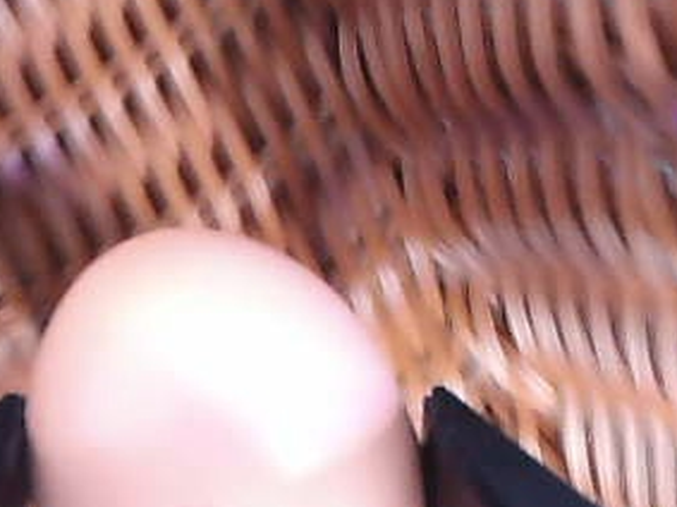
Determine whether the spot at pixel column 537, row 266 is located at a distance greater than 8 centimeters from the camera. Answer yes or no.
Yes.
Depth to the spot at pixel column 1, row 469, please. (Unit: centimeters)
10.5 centimeters.
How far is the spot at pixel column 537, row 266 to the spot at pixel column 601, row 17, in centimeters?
4.3 centimeters.
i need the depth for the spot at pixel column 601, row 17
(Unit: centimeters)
11.1 centimeters.
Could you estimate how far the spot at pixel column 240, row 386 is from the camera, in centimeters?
10.2 centimeters.
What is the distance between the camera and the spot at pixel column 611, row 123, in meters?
0.119 meters.
